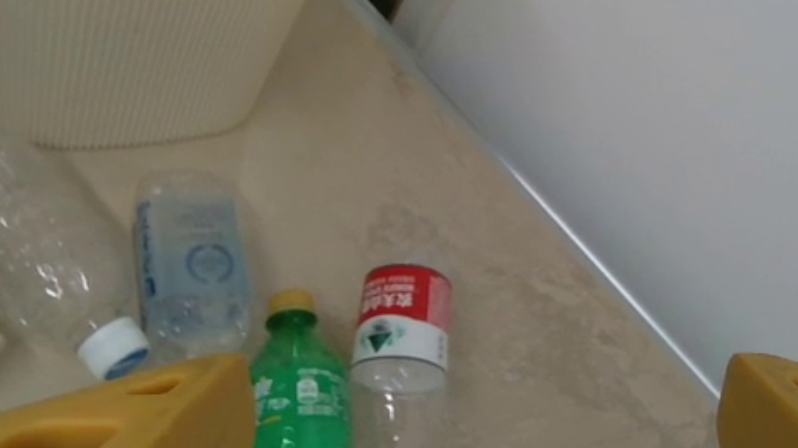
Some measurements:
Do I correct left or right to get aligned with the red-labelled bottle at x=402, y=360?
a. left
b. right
a
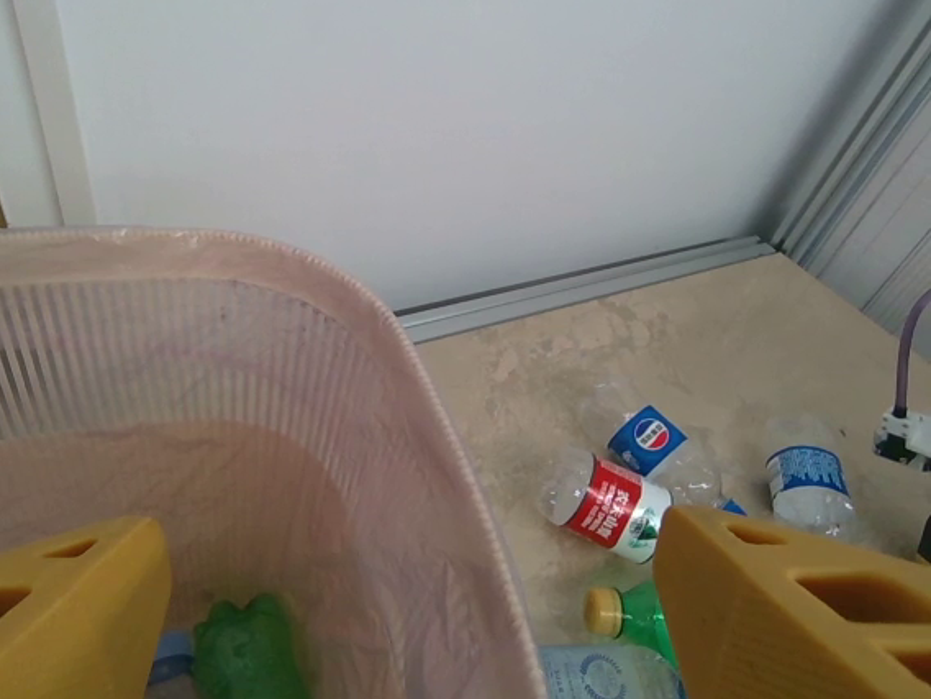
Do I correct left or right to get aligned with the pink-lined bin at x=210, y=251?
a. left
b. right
a
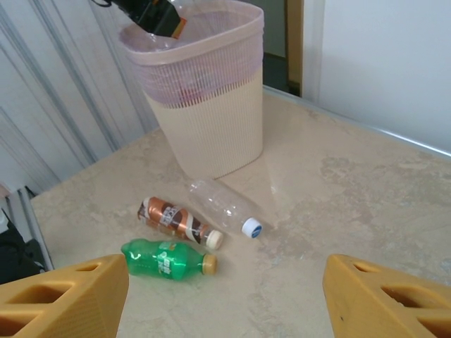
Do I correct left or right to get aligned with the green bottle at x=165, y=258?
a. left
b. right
a
